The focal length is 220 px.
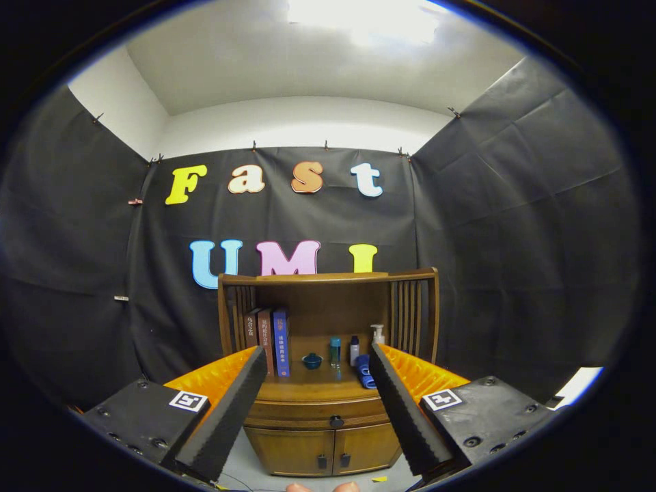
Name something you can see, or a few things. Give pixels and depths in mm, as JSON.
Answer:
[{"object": "small white bottle", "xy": [354, 349], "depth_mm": 703}, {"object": "pump bottle", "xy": [378, 334], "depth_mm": 726}, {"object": "small dark blue lidded bowl", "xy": [311, 361], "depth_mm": 675}, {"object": "countertop", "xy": [313, 389], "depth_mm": 527}, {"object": "dark round knob", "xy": [336, 421], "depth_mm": 404}]

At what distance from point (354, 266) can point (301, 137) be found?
1.14 metres

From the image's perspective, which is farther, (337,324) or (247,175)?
(247,175)

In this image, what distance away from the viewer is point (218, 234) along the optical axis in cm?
114.9

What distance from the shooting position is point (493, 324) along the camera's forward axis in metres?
0.74

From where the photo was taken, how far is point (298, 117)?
5.745ft

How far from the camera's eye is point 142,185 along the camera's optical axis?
1.19 m

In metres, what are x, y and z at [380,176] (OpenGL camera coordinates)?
(0.345, 0.524, -1.381)

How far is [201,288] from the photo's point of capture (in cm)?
106.9

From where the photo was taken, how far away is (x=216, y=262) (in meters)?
1.11

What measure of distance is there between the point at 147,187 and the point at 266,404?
1689 mm

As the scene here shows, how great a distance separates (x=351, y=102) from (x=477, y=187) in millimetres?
1810

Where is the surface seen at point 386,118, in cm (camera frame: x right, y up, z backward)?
(60.3, 148.4, -186.2)

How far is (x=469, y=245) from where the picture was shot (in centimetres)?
97.7

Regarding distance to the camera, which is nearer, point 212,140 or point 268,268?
point 268,268

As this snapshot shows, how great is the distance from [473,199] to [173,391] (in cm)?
126.1

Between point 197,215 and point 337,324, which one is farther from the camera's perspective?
point 197,215

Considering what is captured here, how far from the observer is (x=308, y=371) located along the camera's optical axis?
668mm
